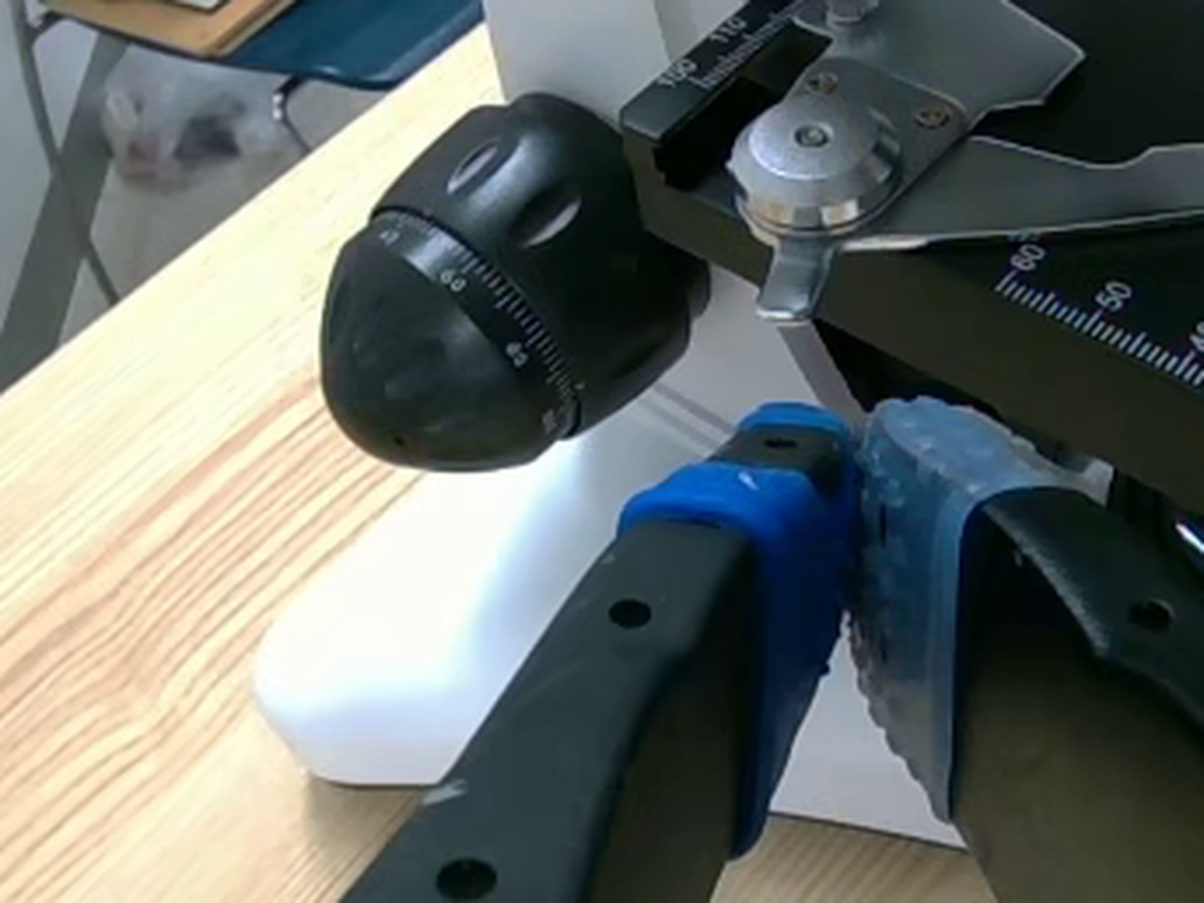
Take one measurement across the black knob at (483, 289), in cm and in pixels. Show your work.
Actual span ≈ 4.9 cm
Edges: (406, 169), (575, 431)
Apparent span = √((575 - 406)² + (431 - 169)²) = 312 px
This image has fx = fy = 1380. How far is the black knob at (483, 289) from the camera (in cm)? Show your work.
Distance = focal length · actual span / apparent span = 1380 · 4.9 / 312 = 21.7 cm
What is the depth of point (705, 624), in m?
0.094
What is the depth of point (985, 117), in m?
0.152
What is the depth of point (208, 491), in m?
0.380
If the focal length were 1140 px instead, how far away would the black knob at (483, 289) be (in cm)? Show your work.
Distance = focal length · actual span / apparent span = 1140 · 4.9 / 312 = 17.9 cm
